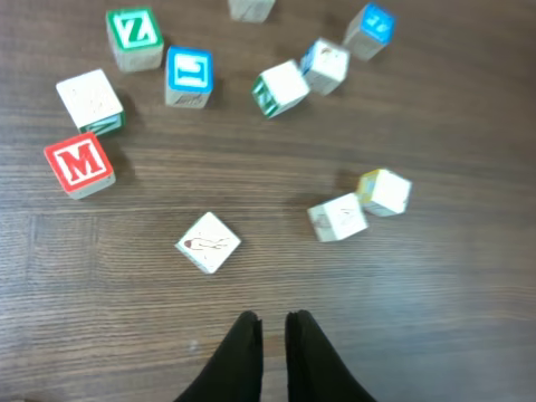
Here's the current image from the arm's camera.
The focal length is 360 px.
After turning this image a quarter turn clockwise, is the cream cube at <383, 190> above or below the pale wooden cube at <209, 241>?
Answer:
below
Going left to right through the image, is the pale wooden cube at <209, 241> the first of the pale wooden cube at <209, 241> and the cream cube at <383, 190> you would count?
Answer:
yes
